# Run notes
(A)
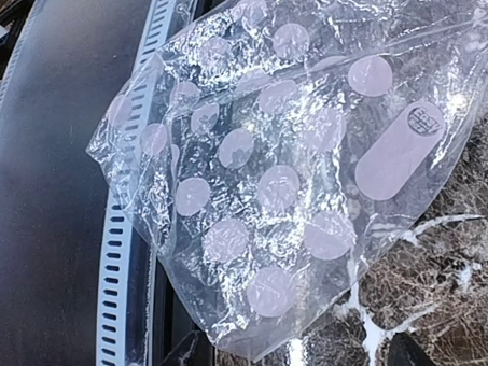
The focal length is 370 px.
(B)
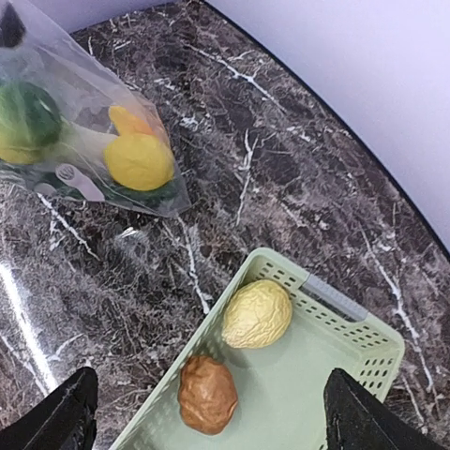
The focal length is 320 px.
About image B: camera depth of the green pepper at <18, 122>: 7 inches
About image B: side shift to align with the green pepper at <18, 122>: 5 inches left
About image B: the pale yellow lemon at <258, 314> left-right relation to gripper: right
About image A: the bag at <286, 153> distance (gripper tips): 7 inches
